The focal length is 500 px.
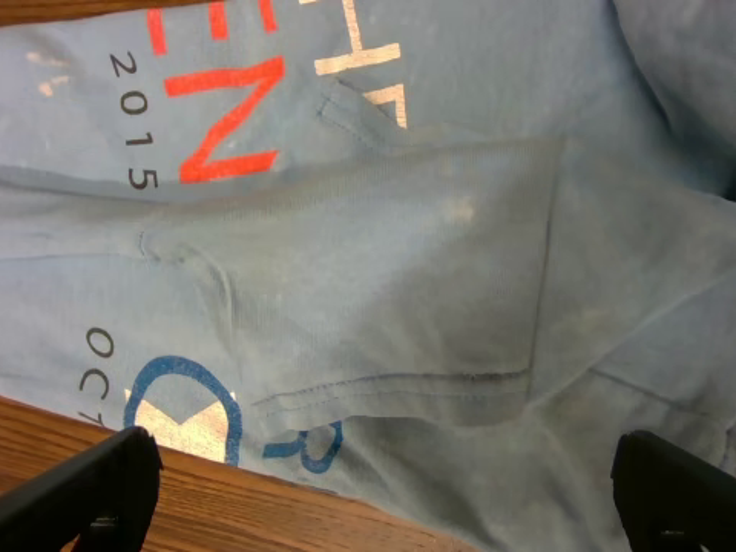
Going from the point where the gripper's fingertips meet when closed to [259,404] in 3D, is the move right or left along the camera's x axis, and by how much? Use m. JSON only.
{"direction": "left", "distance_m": 0.049}

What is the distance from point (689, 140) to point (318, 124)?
12.8 cm

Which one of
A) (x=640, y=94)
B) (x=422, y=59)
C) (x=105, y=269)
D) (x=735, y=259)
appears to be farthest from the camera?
(x=105, y=269)

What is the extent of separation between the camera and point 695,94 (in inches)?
4.94

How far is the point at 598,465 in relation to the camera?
5.86 inches

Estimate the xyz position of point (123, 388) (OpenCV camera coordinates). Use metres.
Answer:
(-0.113, 0.052, 0.233)

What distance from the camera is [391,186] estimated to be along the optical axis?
0.184 metres

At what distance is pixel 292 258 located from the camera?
0.665 feet

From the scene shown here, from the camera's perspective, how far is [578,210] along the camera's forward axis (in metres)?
0.164

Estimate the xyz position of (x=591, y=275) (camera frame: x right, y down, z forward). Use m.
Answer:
(0.073, 0.000, 0.159)

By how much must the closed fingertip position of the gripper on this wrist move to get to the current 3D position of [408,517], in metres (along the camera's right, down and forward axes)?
(0.013, 0.060, 0.099)

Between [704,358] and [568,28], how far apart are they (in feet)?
0.378

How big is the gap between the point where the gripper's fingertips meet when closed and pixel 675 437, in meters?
0.092

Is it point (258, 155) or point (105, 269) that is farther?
point (105, 269)

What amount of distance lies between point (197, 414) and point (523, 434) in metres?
0.141

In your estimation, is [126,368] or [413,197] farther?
[126,368]

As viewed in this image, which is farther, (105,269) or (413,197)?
(105,269)

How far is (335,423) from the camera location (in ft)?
0.663

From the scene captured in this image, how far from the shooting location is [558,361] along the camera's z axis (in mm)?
148

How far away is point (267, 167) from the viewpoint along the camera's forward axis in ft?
0.666

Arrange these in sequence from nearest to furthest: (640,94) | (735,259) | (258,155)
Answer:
(735,259) → (640,94) → (258,155)

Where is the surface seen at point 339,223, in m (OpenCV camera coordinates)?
(-0.011, -0.020, 0.193)

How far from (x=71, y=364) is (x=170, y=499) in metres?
0.080

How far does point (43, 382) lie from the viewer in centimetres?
24.7

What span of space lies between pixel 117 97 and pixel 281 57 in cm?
8.0

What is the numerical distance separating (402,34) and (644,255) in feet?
0.379

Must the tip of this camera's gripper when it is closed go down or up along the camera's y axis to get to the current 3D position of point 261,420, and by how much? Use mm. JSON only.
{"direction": "down", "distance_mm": 27}
